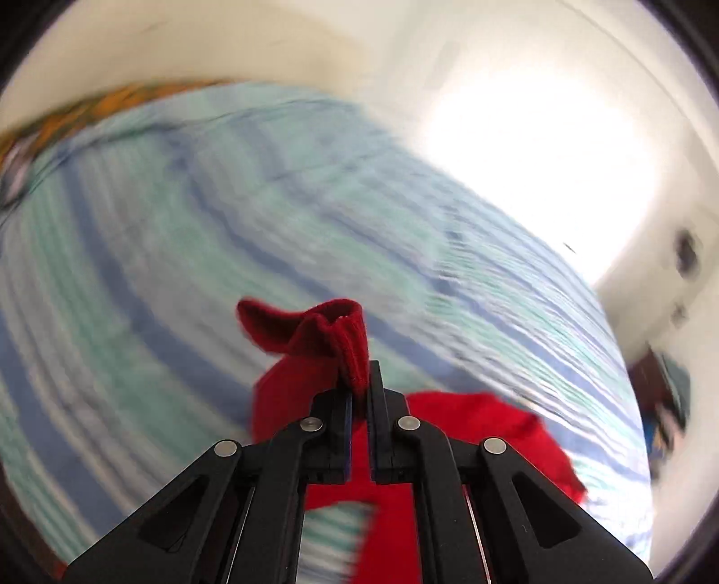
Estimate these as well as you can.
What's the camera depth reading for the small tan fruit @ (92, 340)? I don't see any small tan fruit in this image.
Depth-wise, how much farther is pixel (168, 292) than pixel (370, 491)? ~1.7 inches.
i need the depth for pixel (335, 242) ~20.6 inches.
I'd like to know which is nearer the camera: pixel (227, 451) or the red jumper @ (472, 426). Pixel (227, 451).
